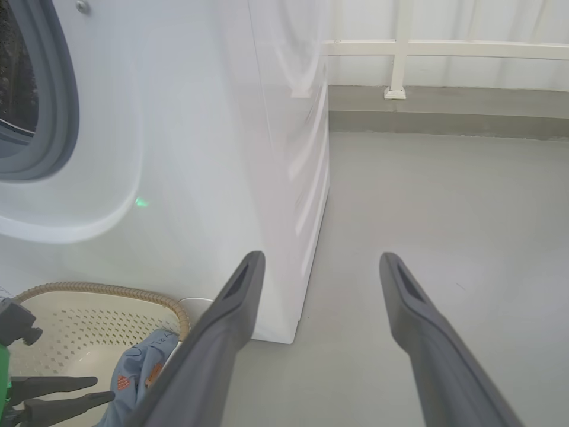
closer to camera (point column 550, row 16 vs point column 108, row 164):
point column 108, row 164
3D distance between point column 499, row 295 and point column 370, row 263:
23.9 cm
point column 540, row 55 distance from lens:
87.1 cm
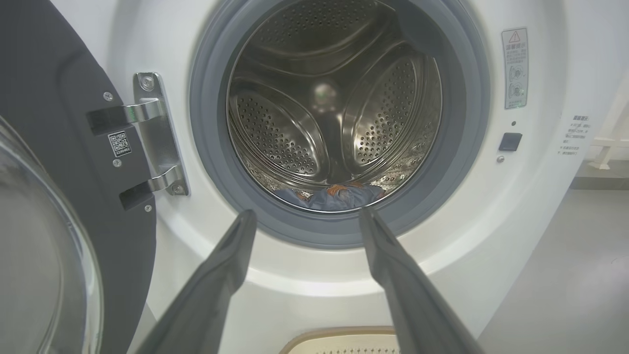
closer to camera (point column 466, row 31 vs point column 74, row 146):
point column 74, row 146
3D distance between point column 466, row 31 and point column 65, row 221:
34.7 cm
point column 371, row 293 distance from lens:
37.9 cm
